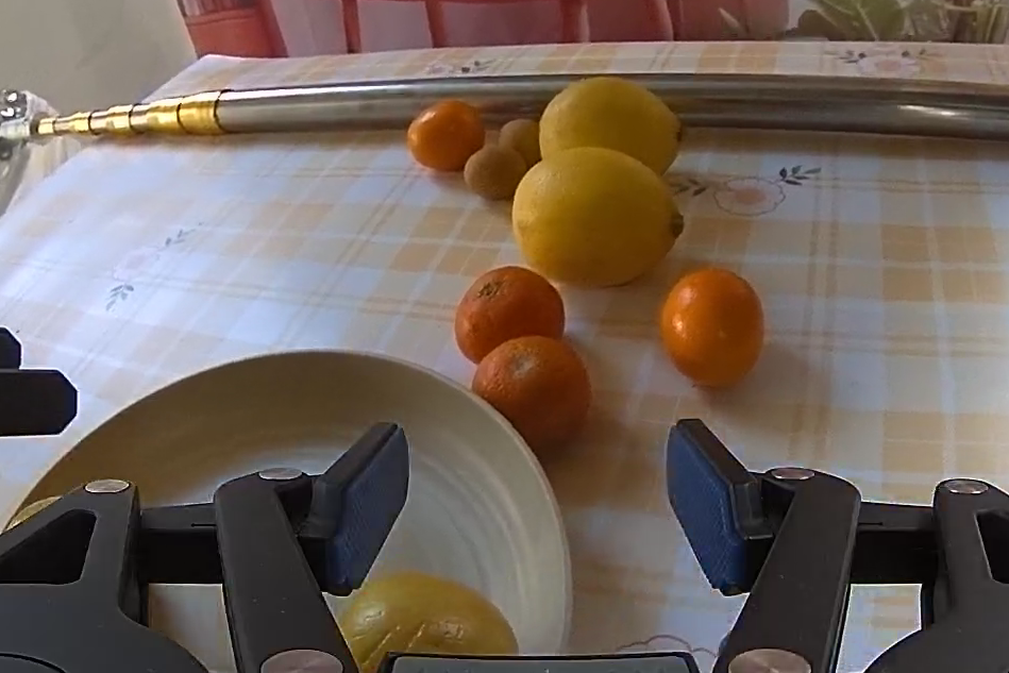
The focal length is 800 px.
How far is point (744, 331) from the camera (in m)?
0.250
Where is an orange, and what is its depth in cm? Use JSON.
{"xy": [712, 316], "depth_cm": 25.0}
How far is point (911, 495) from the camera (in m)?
0.212
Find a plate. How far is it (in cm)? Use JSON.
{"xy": [482, 522], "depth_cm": 22.5}
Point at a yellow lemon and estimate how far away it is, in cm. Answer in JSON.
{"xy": [423, 613], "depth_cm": 16.3}
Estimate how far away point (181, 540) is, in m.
0.087
